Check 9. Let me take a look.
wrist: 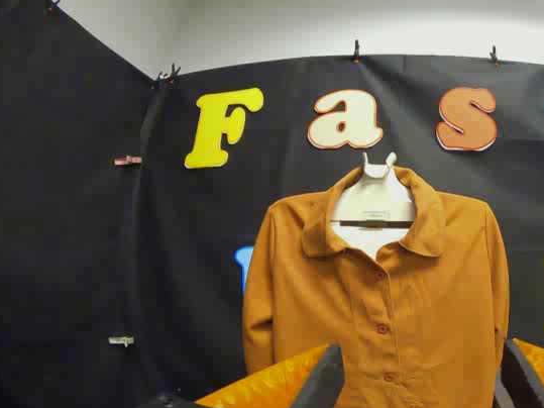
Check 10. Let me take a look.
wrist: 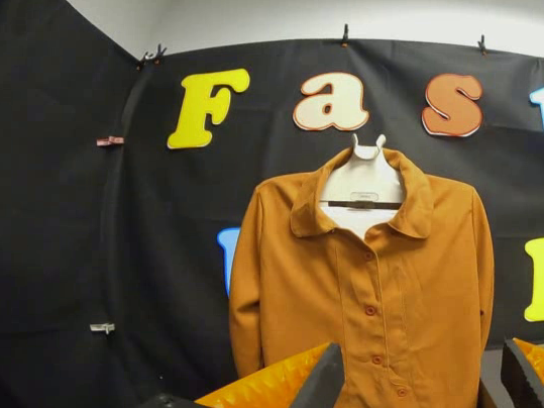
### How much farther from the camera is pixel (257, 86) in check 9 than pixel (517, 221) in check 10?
31.6 cm

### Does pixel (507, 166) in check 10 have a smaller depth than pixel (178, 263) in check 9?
yes

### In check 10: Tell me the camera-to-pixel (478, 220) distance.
about 44.8 cm

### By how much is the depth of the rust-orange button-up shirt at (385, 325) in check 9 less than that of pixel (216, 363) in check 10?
48.6 cm

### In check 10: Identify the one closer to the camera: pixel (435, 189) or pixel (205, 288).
pixel (435, 189)

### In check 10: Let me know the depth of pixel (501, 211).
about 79.3 cm

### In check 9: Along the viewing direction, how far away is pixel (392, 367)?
about 41.2 cm

